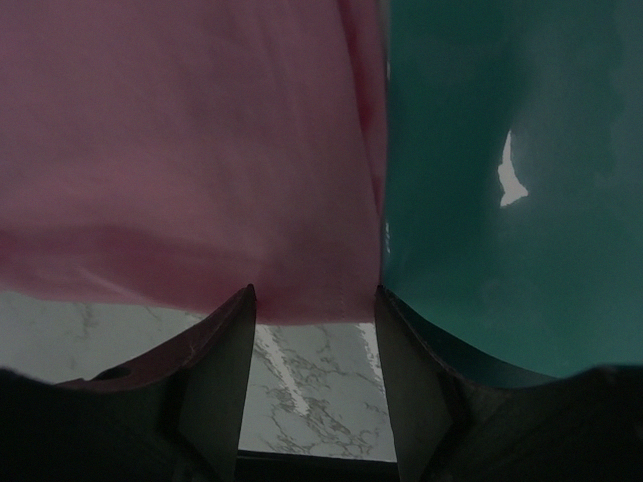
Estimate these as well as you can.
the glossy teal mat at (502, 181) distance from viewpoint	5 inches
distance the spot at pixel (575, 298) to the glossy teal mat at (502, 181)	2 inches
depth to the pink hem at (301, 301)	6 inches
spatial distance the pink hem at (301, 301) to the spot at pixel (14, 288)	6 inches
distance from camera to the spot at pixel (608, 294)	5 inches
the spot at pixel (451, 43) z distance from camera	4 inches
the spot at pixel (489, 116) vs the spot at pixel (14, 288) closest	the spot at pixel (489, 116)
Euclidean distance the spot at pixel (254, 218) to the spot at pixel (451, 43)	3 inches
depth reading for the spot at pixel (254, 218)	6 inches
